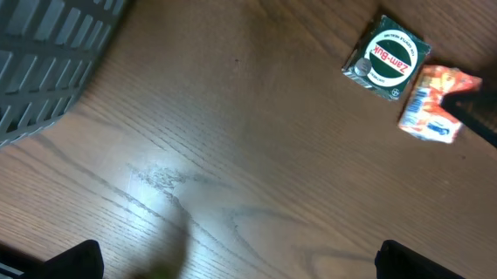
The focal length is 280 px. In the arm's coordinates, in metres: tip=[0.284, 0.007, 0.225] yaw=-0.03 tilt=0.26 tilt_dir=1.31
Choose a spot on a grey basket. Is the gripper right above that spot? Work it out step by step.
Grey basket: pixel (30, 42)
Spot straight below the gripper: (223, 145)
Offset right in the image ≈ -0.115 m
Offset up in the image ≈ 0.084 m
Image right, in the arm's axes = (cos(yaw), sin(yaw)) = (cos(-0.03), sin(-0.03)) = (1.000, -0.030)
Image up, in the arm's axes = (-sin(yaw), cos(yaw)) = (0.030, 1.000)
Move = offset right * image right + offset up * image up = -0.115 * (1.000, -0.030) + 0.084 * (0.030, 1.000) = (-0.112, 0.087) m
Target = tip + move = (0.284, 0.007) + (-0.112, 0.087) = (0.172, 0.094) m
Distance to move = sqrt((-0.112)^2 + 0.087^2) = 0.142 m
Lined up (within 0.02 m)? 0.142 >= 0.02, so no
